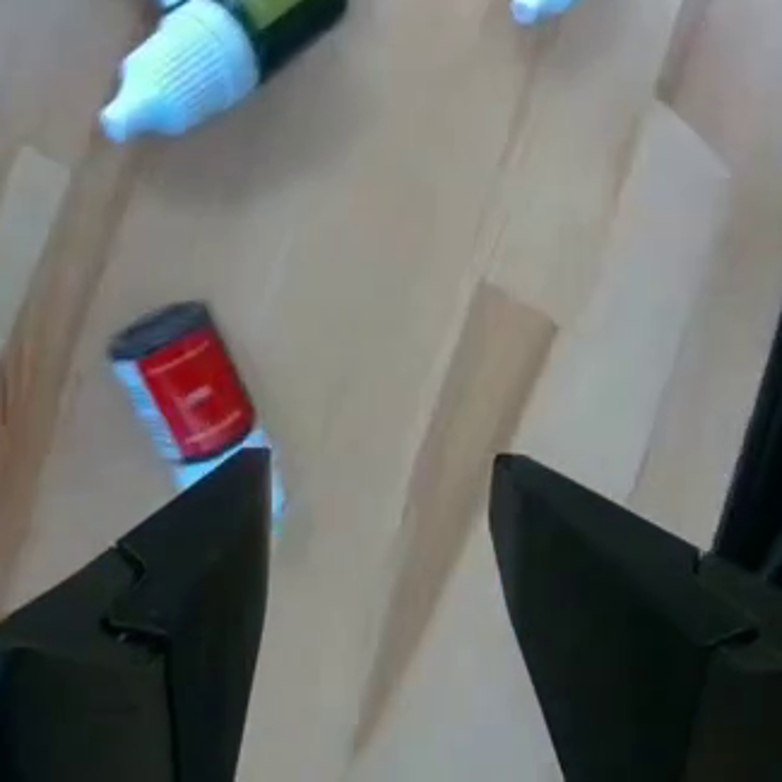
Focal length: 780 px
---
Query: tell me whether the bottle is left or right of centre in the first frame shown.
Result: left
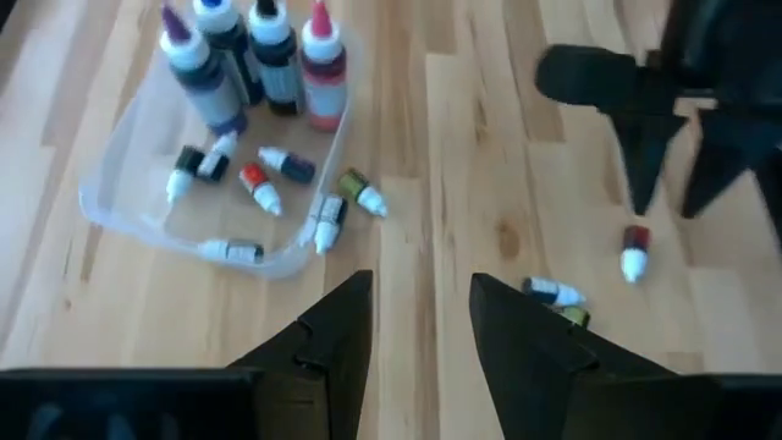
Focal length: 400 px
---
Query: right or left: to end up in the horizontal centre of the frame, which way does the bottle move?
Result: right
